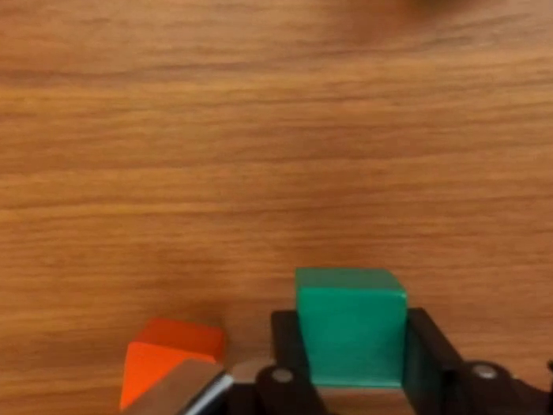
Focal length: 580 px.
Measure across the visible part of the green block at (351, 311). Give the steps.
Physical size ≈ 3.7 cm
Opposite edges: (351, 268), (351, 387)
Apparent size = 387 - 268 = 119 px
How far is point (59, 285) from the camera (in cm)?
22.1
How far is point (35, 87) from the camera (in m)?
0.204
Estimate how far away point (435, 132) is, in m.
0.197
